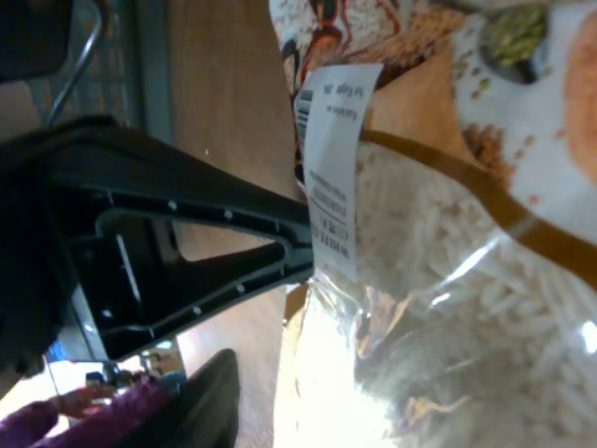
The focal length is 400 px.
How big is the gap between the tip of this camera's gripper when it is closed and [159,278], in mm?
75

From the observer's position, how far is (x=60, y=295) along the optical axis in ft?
0.413

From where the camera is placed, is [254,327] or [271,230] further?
[254,327]

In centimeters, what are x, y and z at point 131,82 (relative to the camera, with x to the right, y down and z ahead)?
(-18.4, -15.7, 46.0)

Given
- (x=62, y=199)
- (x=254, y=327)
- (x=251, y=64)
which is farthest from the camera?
(x=254, y=327)

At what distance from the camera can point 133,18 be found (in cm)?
44.0

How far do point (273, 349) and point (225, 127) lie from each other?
0.458 feet

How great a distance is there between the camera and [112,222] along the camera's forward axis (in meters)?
0.121

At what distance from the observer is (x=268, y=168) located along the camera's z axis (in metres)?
0.195

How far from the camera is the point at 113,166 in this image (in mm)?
122

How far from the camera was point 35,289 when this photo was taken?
121mm

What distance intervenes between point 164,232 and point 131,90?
14.85 inches

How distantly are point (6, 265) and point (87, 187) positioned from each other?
0.029 m

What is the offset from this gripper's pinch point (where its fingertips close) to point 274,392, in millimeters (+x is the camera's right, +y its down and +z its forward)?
(-20, 58, 128)

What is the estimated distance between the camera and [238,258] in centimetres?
14.3

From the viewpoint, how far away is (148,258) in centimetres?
13.8

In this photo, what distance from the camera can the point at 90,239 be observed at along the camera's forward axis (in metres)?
0.120

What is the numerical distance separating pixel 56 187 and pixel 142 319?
0.048 m

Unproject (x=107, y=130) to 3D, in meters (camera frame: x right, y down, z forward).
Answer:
(-0.064, -0.032, 0.141)

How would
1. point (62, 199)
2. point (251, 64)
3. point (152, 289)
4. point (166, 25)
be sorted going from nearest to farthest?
1. point (62, 199)
2. point (152, 289)
3. point (251, 64)
4. point (166, 25)

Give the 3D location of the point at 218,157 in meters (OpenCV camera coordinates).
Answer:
(-0.055, -0.047, 0.288)

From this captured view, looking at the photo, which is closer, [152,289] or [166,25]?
[152,289]

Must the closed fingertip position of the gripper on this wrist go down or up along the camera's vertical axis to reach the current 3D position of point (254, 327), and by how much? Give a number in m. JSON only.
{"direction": "down", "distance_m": 0.028}

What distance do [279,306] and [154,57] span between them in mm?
380

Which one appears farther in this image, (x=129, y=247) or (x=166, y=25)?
(x=166, y=25)

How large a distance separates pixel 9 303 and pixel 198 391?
74 mm
